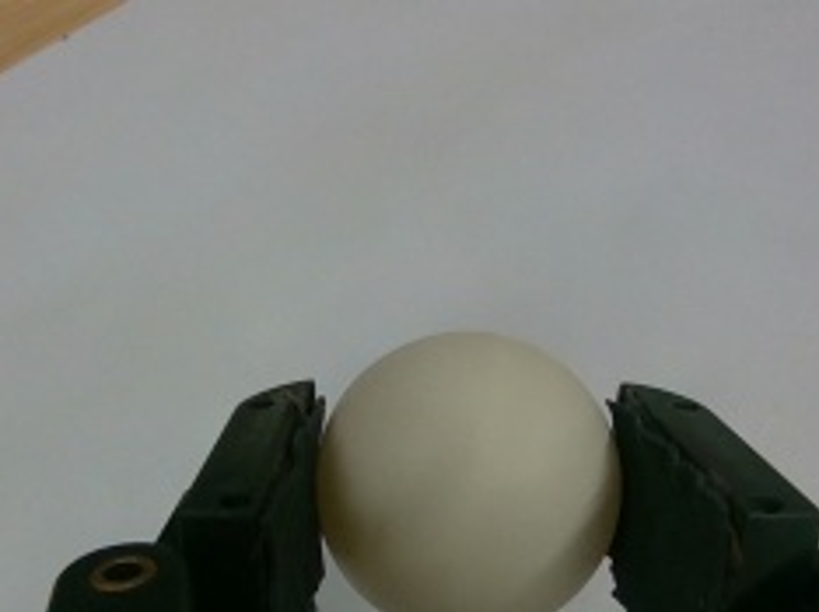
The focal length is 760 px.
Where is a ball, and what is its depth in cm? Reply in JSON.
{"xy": [470, 473], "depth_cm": 7.9}
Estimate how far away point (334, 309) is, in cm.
24.4
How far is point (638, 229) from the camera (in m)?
0.256
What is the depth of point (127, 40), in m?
0.309
